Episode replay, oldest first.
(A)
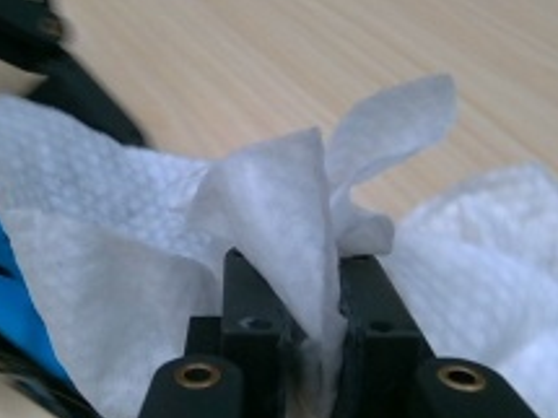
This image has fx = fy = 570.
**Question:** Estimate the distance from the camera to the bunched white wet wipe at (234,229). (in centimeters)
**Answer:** It's 9.4 centimeters away.

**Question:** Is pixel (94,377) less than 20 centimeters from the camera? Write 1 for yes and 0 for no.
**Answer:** 1

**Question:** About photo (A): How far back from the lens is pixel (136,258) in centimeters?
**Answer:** That's 10.3 centimeters.

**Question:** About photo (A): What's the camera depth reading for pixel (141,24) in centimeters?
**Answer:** The depth is 24.7 centimeters.

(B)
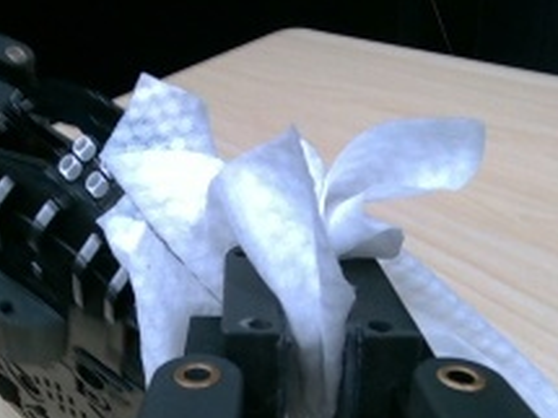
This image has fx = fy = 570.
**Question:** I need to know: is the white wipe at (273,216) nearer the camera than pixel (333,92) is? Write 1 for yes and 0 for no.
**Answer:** 1

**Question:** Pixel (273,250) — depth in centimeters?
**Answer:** Close to 8.6 centimeters.

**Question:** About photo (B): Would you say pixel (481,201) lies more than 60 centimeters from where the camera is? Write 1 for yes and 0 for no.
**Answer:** 0

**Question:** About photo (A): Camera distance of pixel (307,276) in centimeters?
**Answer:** About 8.3 centimeters from the camera.

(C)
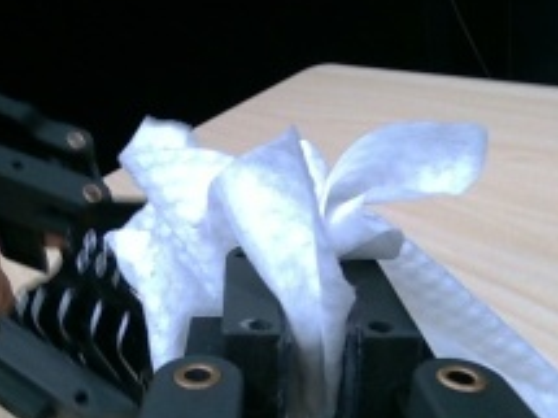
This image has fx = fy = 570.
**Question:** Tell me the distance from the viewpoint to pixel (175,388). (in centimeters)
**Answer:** That's 6.4 centimeters.

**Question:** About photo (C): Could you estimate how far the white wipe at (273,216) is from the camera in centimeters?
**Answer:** The camera is 9.0 centimeters from the white wipe at (273,216).

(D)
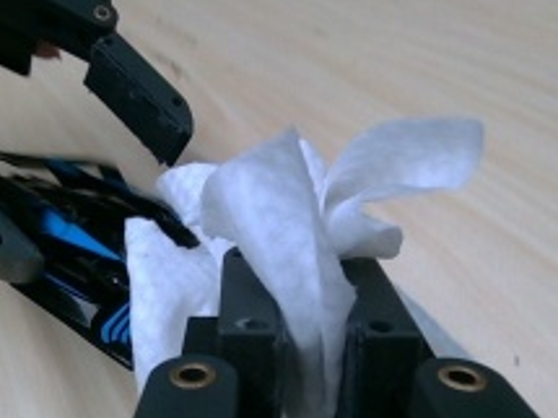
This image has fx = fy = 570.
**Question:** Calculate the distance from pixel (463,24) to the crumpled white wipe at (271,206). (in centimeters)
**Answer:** ~27.0 centimeters

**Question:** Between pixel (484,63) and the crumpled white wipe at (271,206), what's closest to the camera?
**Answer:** The crumpled white wipe at (271,206), it seems.

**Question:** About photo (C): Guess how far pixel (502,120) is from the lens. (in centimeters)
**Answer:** The camera is 45.6 centimeters from pixel (502,120).

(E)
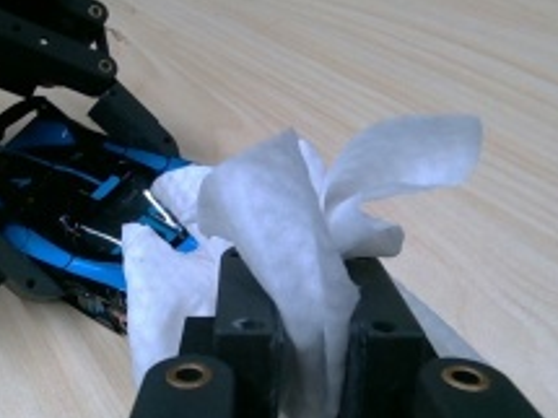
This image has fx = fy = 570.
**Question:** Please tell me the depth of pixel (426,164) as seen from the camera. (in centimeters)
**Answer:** 10.6 centimeters from the camera.

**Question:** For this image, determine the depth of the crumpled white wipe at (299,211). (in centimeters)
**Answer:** It's 9.2 centimeters away.

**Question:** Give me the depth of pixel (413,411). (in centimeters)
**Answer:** It's about 6.8 centimeters away.

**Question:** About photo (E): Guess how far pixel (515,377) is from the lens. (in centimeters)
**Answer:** The depth is 16.0 centimeters.

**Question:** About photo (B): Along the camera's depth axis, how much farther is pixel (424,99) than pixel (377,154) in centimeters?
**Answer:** Around 35.8 centimeters, I think.

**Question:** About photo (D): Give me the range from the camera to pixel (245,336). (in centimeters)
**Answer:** Estimated at 7.3 centimeters.

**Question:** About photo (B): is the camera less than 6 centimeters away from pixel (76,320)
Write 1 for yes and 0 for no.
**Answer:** 0

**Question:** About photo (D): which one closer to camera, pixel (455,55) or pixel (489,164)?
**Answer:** I'd say pixel (489,164).

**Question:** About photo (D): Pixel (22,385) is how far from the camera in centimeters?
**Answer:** It's roughly 18.5 centimeters from the lens.

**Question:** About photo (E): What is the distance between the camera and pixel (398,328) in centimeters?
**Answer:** Around 7.5 centimeters.

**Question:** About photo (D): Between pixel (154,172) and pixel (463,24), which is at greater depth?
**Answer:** Pixel (463,24) is the more distant one.

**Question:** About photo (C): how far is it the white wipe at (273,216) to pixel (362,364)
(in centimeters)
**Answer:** Best guess: 2.7 centimeters.

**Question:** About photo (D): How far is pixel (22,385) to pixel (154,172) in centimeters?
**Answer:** Just about 11.5 centimeters.

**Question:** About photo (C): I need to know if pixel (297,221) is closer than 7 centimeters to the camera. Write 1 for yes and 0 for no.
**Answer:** 0

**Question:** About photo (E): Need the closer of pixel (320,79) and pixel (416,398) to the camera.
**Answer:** Pixel (416,398), I think.

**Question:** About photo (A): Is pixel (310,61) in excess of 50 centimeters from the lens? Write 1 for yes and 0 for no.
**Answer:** 0

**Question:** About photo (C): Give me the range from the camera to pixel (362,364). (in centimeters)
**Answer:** About 7.5 centimeters from the camera.

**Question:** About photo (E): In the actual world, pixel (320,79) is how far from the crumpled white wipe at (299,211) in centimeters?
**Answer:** 20.5 centimeters or so.

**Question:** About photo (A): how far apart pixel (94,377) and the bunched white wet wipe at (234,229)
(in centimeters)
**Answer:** That's roughly 3.7 centimeters.

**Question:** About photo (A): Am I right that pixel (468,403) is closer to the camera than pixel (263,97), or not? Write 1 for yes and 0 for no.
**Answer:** 1

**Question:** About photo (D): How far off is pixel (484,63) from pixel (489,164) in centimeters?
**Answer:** ~8.0 centimeters

